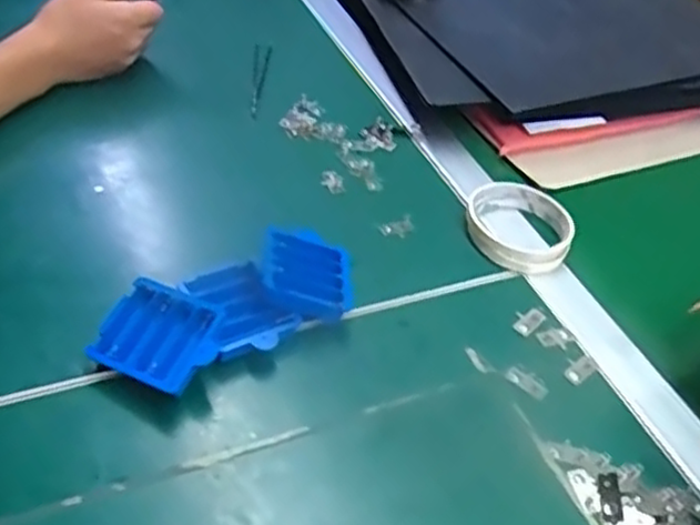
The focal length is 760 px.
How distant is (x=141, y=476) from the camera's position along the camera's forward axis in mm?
437

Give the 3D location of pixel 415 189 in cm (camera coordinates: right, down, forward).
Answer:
(5.7, -6.4, 66.7)

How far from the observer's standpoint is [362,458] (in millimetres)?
468

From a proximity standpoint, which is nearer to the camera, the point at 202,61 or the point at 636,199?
the point at 636,199

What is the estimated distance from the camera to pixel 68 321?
1.634ft

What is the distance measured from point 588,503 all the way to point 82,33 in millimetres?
549

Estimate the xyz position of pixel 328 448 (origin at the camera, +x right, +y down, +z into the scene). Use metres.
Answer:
(-0.013, 0.116, 0.469)

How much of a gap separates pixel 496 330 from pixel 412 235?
0.115m

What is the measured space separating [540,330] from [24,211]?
403mm

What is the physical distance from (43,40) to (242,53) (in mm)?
205

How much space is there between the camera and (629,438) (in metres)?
0.502

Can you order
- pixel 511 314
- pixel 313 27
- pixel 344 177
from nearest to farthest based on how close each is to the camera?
pixel 511 314, pixel 344 177, pixel 313 27

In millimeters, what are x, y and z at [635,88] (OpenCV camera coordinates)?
(280, -172, 768)

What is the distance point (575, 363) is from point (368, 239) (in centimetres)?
18.4

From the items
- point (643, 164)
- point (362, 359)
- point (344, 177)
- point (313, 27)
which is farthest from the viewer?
point (313, 27)

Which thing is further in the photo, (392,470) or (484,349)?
(484,349)

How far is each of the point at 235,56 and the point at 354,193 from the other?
0.229 metres

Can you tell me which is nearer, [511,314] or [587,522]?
[587,522]

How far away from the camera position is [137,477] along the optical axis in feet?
1.430

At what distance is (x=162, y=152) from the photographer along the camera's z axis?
2.120 ft

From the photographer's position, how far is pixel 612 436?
503 millimetres

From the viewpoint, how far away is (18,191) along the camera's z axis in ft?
1.996

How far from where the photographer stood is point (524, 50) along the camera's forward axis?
2.557 feet
